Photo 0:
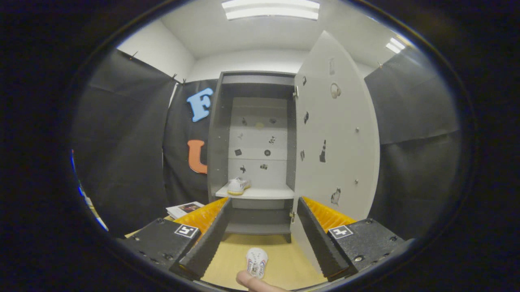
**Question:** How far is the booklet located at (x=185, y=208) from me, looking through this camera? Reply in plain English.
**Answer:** The distance from the camera to the booklet located at (x=185, y=208) is 24.1 inches.

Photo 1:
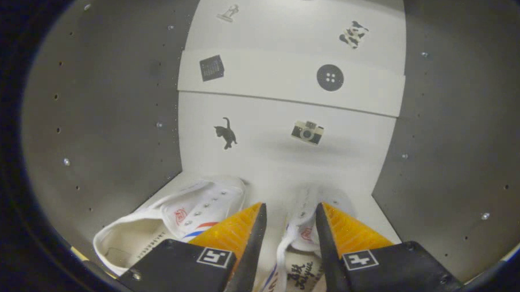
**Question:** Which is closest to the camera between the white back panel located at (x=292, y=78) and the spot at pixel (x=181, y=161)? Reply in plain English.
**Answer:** Of the white back panel located at (x=292, y=78) and the spot at pixel (x=181, y=161), the shallower in depth is the white back panel located at (x=292, y=78).

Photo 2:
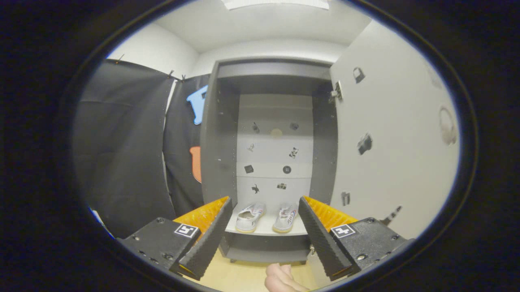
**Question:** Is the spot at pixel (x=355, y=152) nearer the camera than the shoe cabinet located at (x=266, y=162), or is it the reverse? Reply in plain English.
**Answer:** The nearer to the camera, of the spot at pixel (x=355, y=152) and the shoe cabinet located at (x=266, y=162), is the spot at pixel (x=355, y=152).

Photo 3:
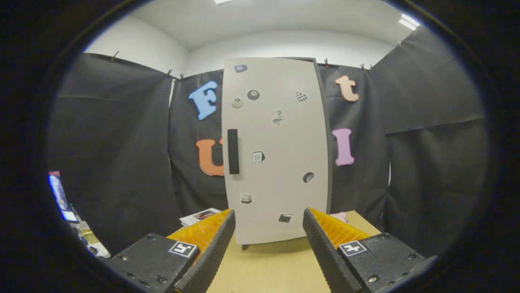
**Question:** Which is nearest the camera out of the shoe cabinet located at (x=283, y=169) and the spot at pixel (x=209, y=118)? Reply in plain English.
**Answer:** Of the shoe cabinet located at (x=283, y=169) and the spot at pixel (x=209, y=118), nearest the camera position is the shoe cabinet located at (x=283, y=169).

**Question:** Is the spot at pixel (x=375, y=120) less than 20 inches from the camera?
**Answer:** No.

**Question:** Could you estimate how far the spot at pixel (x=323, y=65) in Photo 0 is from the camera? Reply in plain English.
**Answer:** The picture puts the spot at pixel (x=323, y=65) in Photo 0 at a depth of 10.5 inches.

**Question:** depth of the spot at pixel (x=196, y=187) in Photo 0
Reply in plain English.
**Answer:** The camera sees the spot at pixel (x=196, y=187) in Photo 0 at a depth of 36.1 inches.

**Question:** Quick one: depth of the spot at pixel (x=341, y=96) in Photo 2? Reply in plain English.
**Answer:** The spot at pixel (x=341, y=96) in Photo 2 lies at roughly 10.5 inches from the camera.

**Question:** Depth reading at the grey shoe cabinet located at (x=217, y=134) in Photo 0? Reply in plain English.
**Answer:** From where the picture was taken, the grey shoe cabinet located at (x=217, y=134) in Photo 0 is about 22.1 inches away.

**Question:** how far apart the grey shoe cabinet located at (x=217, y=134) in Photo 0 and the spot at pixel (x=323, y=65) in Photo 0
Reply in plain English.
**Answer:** The distance of the grey shoe cabinet located at (x=217, y=134) in Photo 0 from the spot at pixel (x=323, y=65) in Photo 0 is about 20.3 inches.

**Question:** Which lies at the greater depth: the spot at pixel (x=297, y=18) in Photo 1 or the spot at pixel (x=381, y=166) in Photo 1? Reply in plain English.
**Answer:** Of the spot at pixel (x=297, y=18) in Photo 1 and the spot at pixel (x=381, y=166) in Photo 1, the more remote from the camera is the spot at pixel (x=381, y=166) in Photo 1.

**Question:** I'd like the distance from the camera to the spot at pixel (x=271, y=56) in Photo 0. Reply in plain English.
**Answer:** The picture puts the spot at pixel (x=271, y=56) in Photo 0 at a depth of 52.0 inches.

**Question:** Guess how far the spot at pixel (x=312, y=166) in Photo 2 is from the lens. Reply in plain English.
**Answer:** From where the picture was taken, the spot at pixel (x=312, y=166) in Photo 2 is about 21.7 inches away.

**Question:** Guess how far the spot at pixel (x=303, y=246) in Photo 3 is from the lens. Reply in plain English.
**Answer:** The z-distance from the camera to the spot at pixel (x=303, y=246) in Photo 3 is 20.1 inches.

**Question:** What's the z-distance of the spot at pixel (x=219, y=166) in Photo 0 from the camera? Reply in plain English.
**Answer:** In camera coordinates, the spot at pixel (x=219, y=166) in Photo 0 has a depth of 22.8 inches.

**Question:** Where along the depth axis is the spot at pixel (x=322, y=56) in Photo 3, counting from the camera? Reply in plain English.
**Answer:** The range from the camera to the spot at pixel (x=322, y=56) in Photo 3 is 45.8 inches.

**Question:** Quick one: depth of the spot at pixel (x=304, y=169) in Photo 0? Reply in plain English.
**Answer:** The spot at pixel (x=304, y=169) in Photo 0 appears at a camera distance of 17.0 inches.

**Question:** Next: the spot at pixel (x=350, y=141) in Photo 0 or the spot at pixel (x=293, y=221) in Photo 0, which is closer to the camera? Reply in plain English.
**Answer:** In the comparison between the spot at pixel (x=350, y=141) in Photo 0 and the spot at pixel (x=293, y=221) in Photo 0, the closer to the camera is the spot at pixel (x=350, y=141) in Photo 0.

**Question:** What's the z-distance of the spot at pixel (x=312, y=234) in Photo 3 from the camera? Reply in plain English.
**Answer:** The scene depth at the spot at pixel (x=312, y=234) in Photo 3 is 4.2 inches.

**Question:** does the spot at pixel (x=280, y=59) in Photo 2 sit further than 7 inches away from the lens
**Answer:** Yes.

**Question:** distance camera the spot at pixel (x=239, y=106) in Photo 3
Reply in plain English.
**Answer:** The distance between the lens and the spot at pixel (x=239, y=106) in Photo 3 is 16.3 inches.

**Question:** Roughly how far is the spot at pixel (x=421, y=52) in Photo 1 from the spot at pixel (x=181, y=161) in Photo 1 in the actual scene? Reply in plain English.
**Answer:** Taking depth into account, the spot at pixel (x=421, y=52) in Photo 1 and the spot at pixel (x=181, y=161) in Photo 1 are 16.3 inches apart.

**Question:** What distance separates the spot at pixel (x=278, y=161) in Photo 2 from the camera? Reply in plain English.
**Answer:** The spot at pixel (x=278, y=161) in Photo 2 has a depth from the camera of 22.2 inches.

